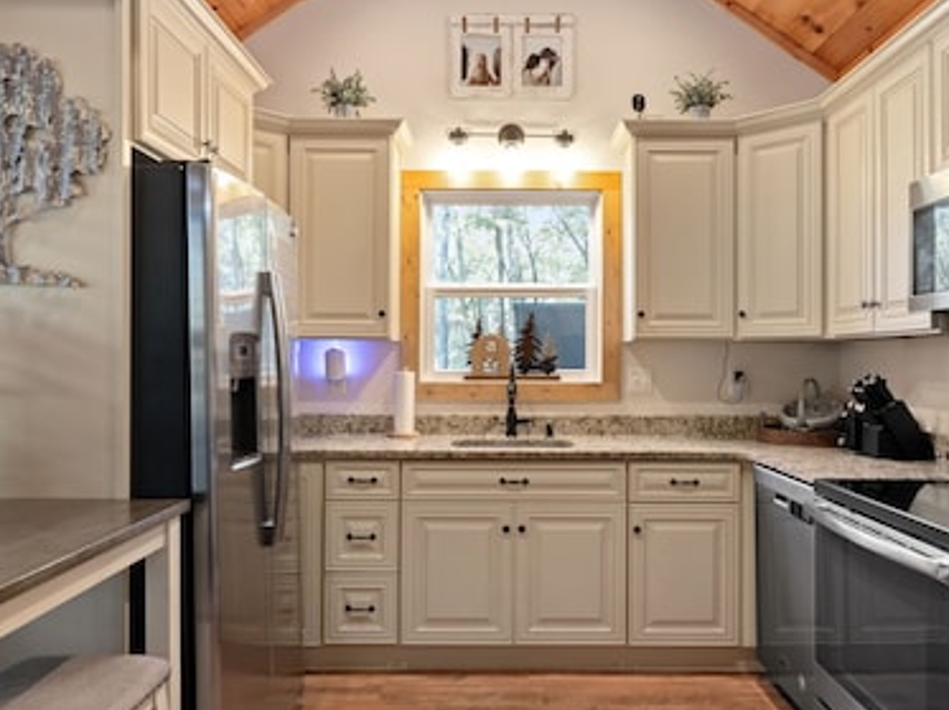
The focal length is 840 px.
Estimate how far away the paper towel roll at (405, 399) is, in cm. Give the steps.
Endpoints: (404, 369), (404, 437)
Actual span: about 30.4 cm
Apparent span = 437 - 369 = 68 px
Distance from the camera = focal length * actual span / apparent span = 840 * 30.4 / 68 = 375.5 cm
